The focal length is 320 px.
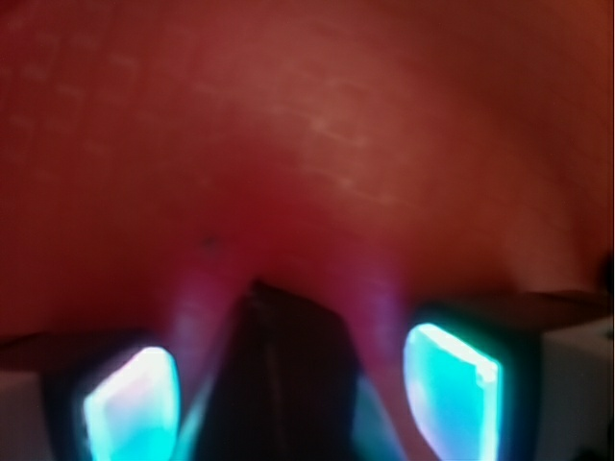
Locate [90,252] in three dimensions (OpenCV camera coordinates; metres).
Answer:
(-0.044, 0.004, 0.067)

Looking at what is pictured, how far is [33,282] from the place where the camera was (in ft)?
0.221

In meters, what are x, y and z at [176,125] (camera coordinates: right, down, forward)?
(-0.023, -0.022, 0.062)

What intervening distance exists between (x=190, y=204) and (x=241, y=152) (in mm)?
15

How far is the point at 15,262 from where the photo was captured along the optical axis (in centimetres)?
6.6

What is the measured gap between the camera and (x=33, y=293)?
0.068 meters

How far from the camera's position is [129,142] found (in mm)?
63

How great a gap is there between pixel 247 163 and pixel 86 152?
0.033 meters

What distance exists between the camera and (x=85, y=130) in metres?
0.062

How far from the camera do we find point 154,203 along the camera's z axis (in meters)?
0.066

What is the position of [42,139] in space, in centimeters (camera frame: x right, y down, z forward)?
(-5.1, -2.0, 6.1)

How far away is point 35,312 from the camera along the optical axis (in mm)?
68

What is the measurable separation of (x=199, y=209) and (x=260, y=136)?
0.065ft

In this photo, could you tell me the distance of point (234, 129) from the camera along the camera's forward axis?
63 mm

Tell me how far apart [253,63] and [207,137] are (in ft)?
0.056

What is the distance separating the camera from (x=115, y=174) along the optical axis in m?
0.064
